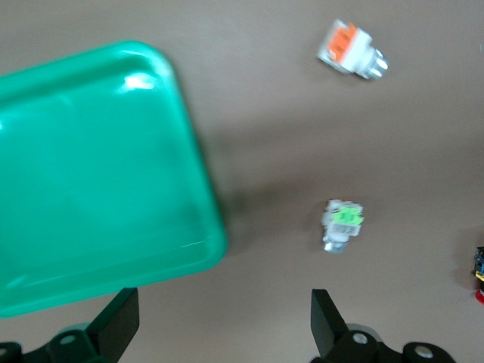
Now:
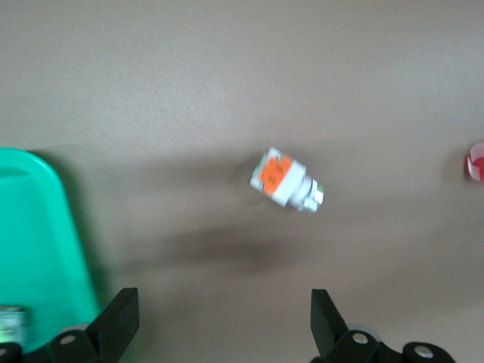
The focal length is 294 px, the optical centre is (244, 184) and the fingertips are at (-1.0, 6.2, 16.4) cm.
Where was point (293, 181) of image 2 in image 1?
[359, 51]
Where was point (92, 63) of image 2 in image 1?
out of view
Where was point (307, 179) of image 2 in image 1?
[372, 50]
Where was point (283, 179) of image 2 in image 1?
[350, 48]
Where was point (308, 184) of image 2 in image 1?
[372, 55]
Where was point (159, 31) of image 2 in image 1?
out of view
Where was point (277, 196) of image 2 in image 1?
[344, 65]
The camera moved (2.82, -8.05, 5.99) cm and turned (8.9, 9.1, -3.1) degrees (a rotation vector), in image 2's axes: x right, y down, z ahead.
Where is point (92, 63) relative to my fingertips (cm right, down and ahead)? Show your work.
Match in image 1: out of view, so can't triangulate
Estimated depth ≈ 24.5 cm
Right of the camera ≈ -12.8 cm
Down from the camera ≈ -10.2 cm
From the fingertips = (right, down, depth) − fingertips = (-12.8, -10.2, 24.5) − (-1.0, 6.2, 16.4) = (-11.8, -16.4, 8.1) cm
Between the fingers? no
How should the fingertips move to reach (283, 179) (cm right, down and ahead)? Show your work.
Match in image 1: (350, 48)
Lens distortion: small
With the camera's turn undone = (350, 48) rotated by (-8.9, -9.1, 3.1) degrees = (301, 109)
Parallax in y = 109 − 179 = -70 px
Pixels from centre = 109 − 184 = -75 px
Depth = (focal length × move down − pixels from centre × move ahead) / parallax = (294 × (-8.05) − (-75) × 5.99) / (-70) = (-2366.7 − (-449.25)) / (-70) = -1917.45 / (-70) = 27.4 cm
Right of the camera = (x − centre x) × depth / focal length = (283 − 244) × 27.4 / 294 = 3.6 cm
Down from the camera = (y − centre y) × depth / focal length = (179 − 184) × 27.4 / 294 = -0.5 cm
From the fingertips = (right, down, depth) − fingertips = (3.6, -0.5, 27.4) − (-1.0, 6.2, 16.4) = (4.6, -6.7, 11.0) cm
Between the fingers? no
